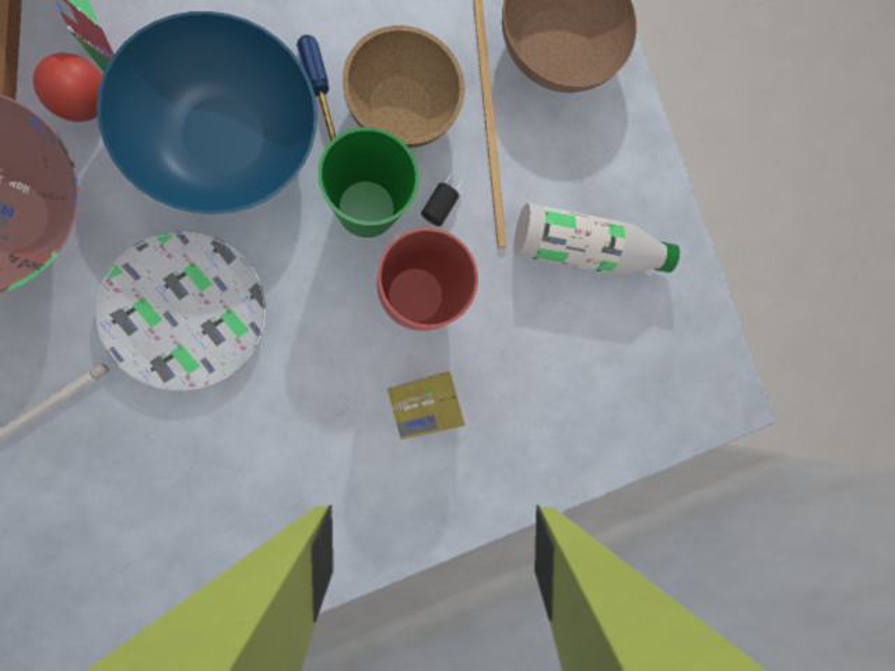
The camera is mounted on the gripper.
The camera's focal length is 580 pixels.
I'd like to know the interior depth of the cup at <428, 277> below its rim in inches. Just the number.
4.1

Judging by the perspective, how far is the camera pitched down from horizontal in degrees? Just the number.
80

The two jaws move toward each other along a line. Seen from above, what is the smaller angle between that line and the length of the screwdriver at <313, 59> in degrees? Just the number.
74

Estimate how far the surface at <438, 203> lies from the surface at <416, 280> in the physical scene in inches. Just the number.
3.1

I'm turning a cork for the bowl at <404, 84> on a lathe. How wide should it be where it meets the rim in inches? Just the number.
4.1

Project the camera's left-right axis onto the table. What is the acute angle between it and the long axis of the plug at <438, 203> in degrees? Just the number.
59

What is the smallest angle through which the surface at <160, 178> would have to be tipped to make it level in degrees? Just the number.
48

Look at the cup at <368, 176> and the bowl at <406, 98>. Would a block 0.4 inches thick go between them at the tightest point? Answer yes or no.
Yes

